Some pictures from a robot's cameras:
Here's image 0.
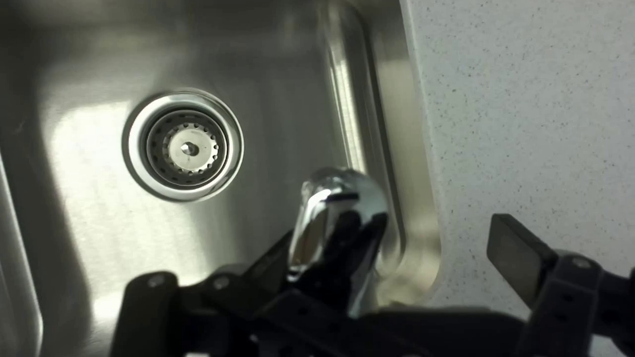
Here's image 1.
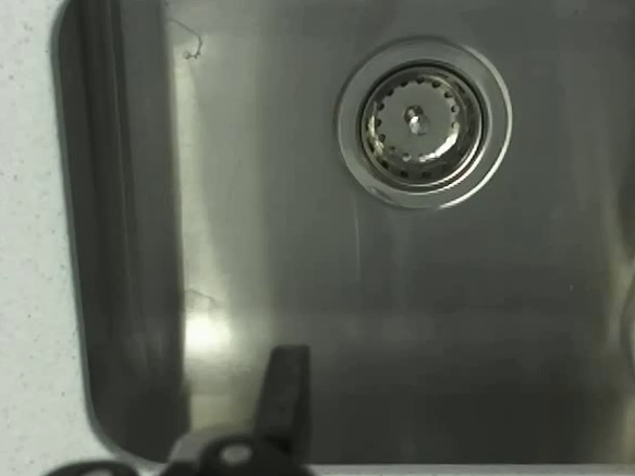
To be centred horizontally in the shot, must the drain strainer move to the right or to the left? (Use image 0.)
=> Right
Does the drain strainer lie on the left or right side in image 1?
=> Right
